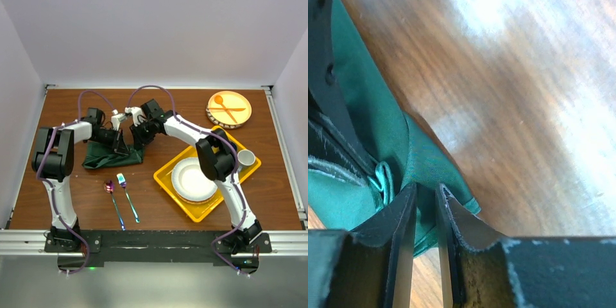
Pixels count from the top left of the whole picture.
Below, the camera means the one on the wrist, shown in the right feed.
How far forward along the gripper's pointing direction does the napkin at (429, 161) sit relative to the gripper's fingertips? Use a full sentence.
Along where the gripper points, the separation between its tips and the napkin at (429, 161) is 1.2 centimetres.
left/right distance from the fingertips to the napkin at (429, 161)
Use a full sentence.
The TCP must translate sideways to align with the napkin at (429, 161), by 0.2 centimetres right.
